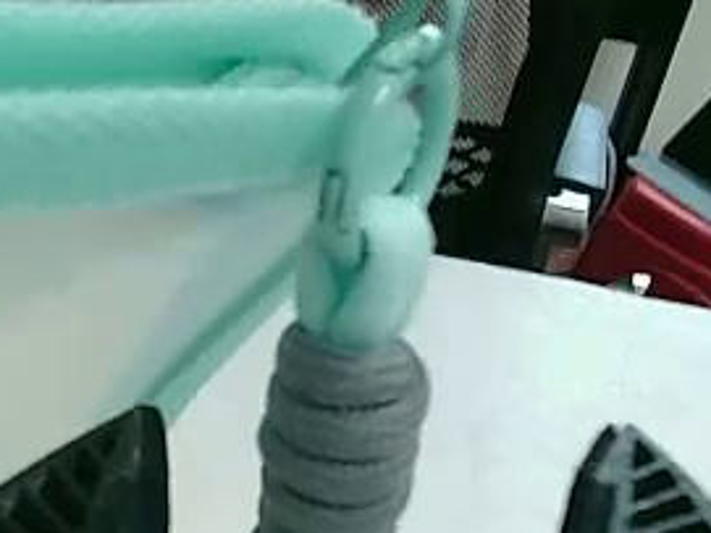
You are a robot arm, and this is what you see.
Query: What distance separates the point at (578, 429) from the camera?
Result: 419 mm
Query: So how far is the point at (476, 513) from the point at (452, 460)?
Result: 24 mm
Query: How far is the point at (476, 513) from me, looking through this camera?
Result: 368 mm
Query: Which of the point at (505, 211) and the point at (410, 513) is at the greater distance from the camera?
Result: The point at (505, 211)
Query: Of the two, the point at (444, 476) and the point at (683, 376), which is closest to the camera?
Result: The point at (444, 476)
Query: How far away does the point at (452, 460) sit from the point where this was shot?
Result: 388 mm
